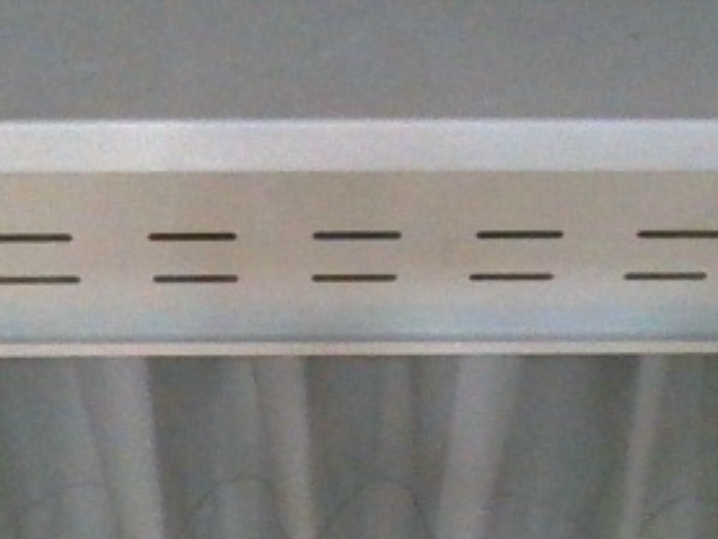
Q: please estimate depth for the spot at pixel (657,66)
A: 411 mm.
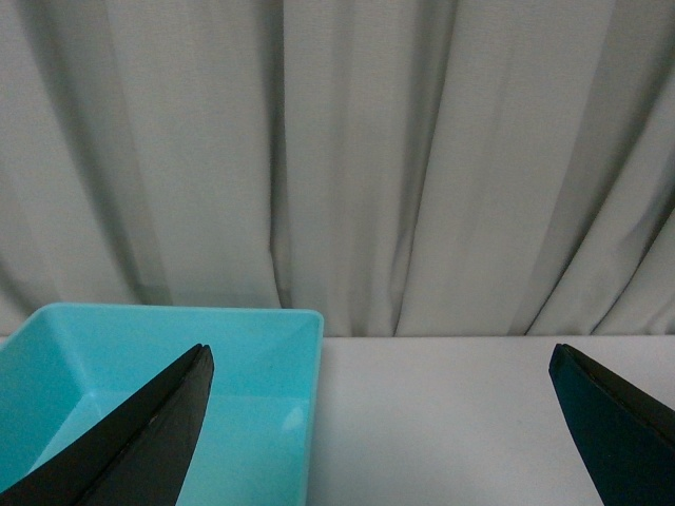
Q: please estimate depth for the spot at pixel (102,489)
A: 61 mm.
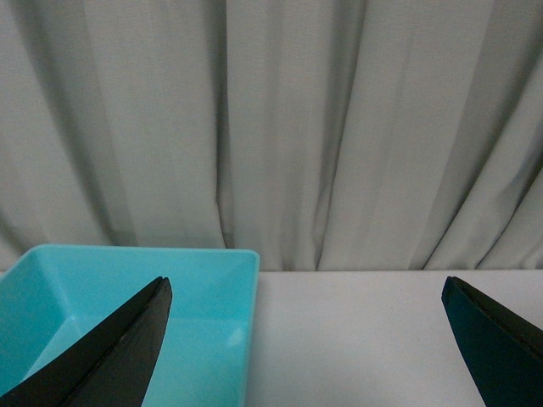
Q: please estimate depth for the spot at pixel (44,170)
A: 361 mm.
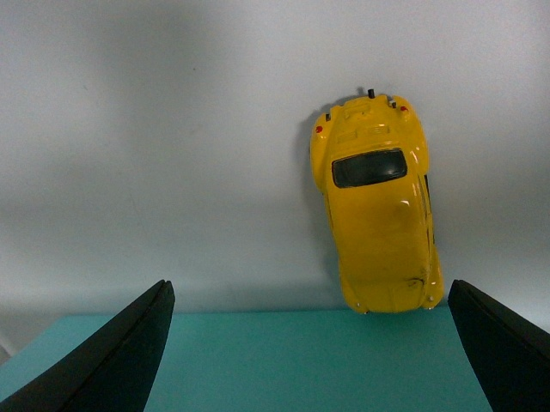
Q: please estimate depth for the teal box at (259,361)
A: 167 mm.
